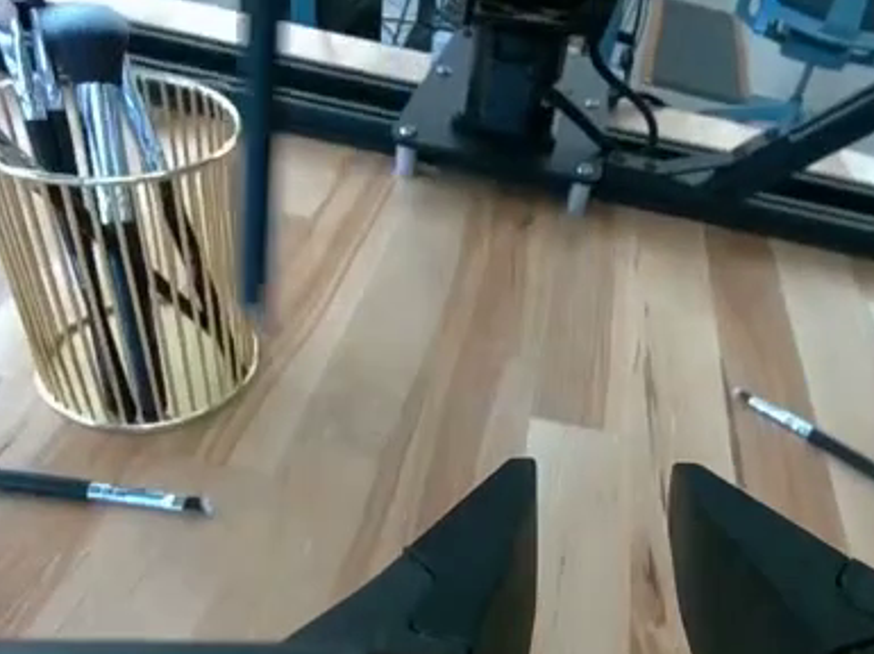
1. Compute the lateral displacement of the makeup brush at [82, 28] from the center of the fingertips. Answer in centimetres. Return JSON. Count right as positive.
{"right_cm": -16}
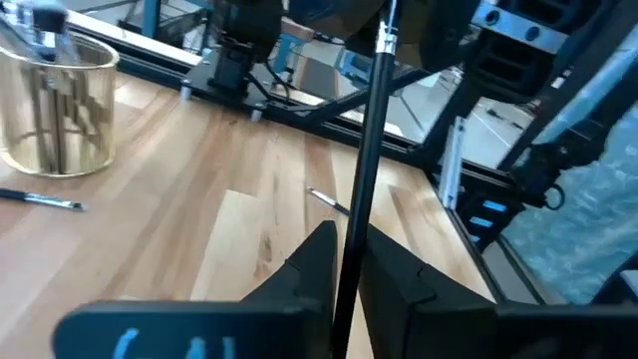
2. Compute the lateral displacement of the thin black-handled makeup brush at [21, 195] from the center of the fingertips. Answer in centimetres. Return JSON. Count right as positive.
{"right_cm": -24}
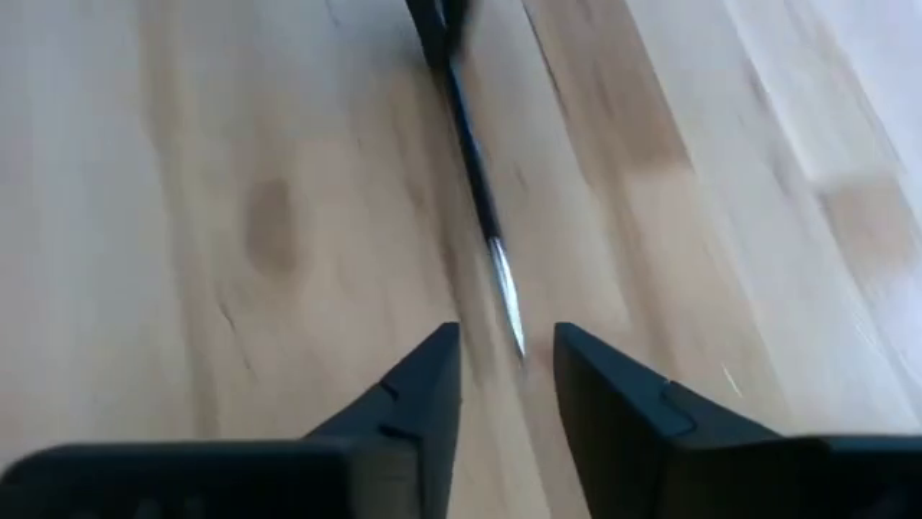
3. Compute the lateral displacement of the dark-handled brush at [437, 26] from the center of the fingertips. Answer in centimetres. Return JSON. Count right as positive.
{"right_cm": -2}
